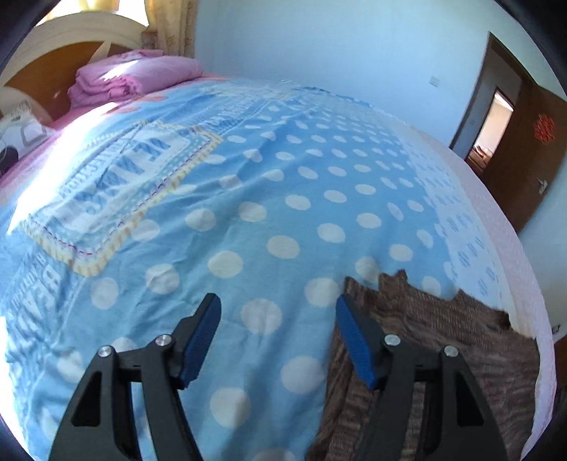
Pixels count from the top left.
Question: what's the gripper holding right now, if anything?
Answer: nothing, it looks empty

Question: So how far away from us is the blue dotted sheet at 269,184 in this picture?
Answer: 27.6 cm

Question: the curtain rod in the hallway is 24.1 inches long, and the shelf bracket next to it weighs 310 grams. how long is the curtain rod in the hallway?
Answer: the curtain rod in the hallway is 24.1 inches long.

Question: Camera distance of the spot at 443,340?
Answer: 15.1 cm

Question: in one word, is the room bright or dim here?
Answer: bright

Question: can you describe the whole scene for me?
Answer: a bed covered with a blue sheet with pale dots fills most of the view, with a dark brown garment lying on it at the lower right. there's bunched pink bedding at the far left, and a pale blue wall and a brown door in the background. two black gripper fingers reach in from the bottom edge.

